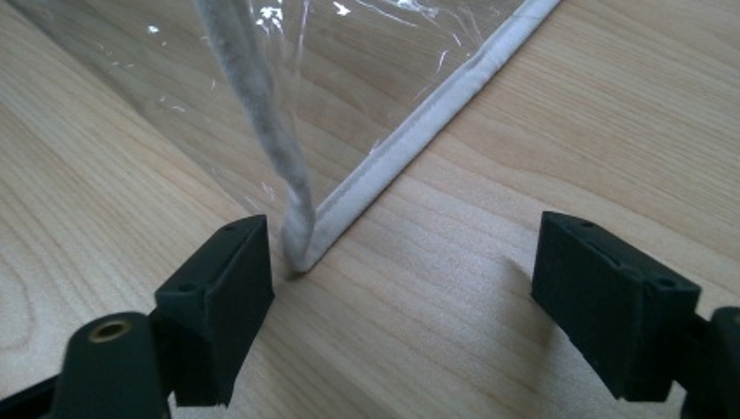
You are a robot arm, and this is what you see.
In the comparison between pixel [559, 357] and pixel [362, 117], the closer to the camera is pixel [559, 357].
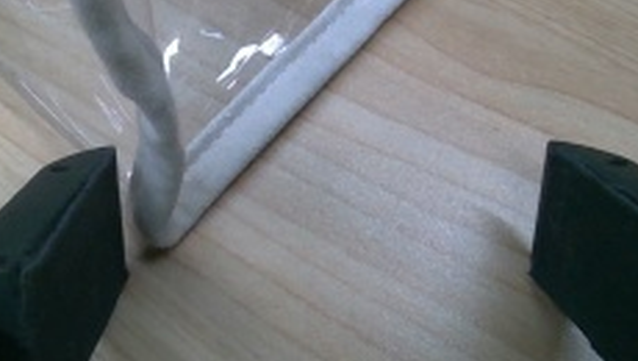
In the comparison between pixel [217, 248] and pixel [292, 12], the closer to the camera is pixel [217, 248].
